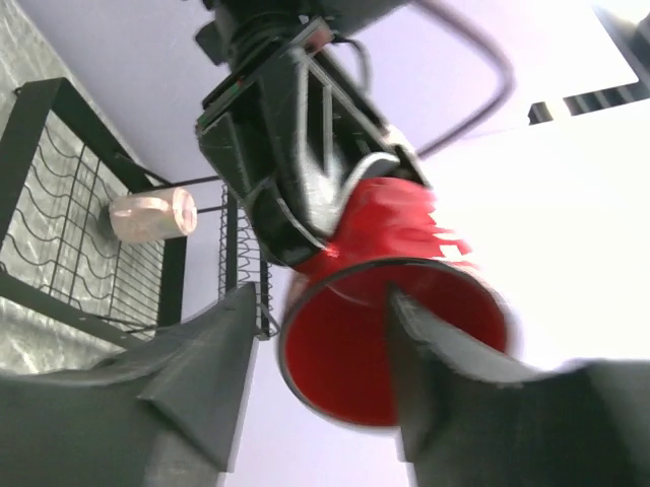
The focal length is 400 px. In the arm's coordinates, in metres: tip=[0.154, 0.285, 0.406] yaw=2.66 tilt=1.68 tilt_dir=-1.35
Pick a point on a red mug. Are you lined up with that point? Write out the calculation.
Red mug: pixel (389, 238)
Where the gripper would land if lowered vertically: (318, 291)
Offset right in the image: about -0.016 m (as if seen from straight overhead; perspective puts the point's pixel right of the landing spot)
Offset up in the image: about -0.005 m (as if seen from straight overhead; perspective puts the point's pixel above the landing spot)
Image right, in the arm's axes = (cos(yaw), sin(yaw)) = (cos(2.66), sin(2.66)) = (-0.886, 0.463)
Image up, in the arm's axes = (-sin(yaw), cos(yaw)) = (-0.463, -0.886)
Move = offset right * image right + offset up * image up = -0.016 * (-0.886, 0.463) + (-0.005) * (-0.463, -0.886) = (0.016, -0.003) m
Goal = tip + move = (0.154, 0.285) + (0.016, -0.003) = (0.170, 0.282) m
Distance to move = sqrt(0.016^2 + (-0.003)^2) = 0.016 m
Lined up (within 0.02 m)? 0.016 < 0.02, so yes
